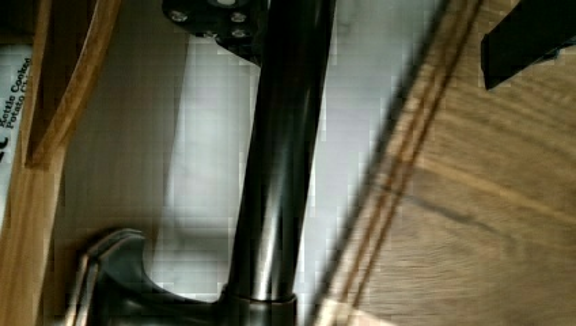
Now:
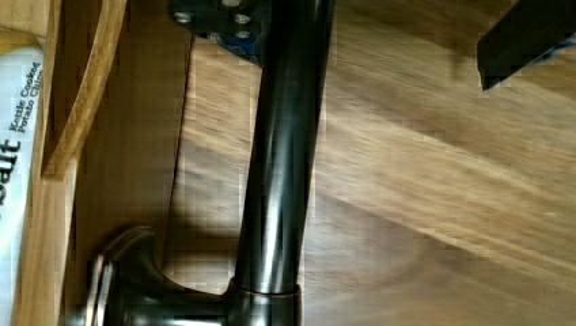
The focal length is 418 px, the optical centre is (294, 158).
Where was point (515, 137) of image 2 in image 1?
out of view
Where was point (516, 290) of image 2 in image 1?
out of view
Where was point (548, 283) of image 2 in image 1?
out of view
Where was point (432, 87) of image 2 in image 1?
out of view
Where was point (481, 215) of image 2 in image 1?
out of view
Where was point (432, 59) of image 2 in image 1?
out of view
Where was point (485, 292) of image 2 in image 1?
out of view
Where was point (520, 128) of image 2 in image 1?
out of view
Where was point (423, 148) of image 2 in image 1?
out of view
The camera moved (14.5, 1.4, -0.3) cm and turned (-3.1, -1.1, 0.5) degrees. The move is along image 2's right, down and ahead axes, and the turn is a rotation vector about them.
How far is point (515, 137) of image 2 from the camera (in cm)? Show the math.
In image 1: out of view, so can't triangulate
Depth by eye ≈ 20.6 cm
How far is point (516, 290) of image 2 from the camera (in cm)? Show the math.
In image 1: out of view, so can't triangulate
Depth by eye ≈ 20.6 cm
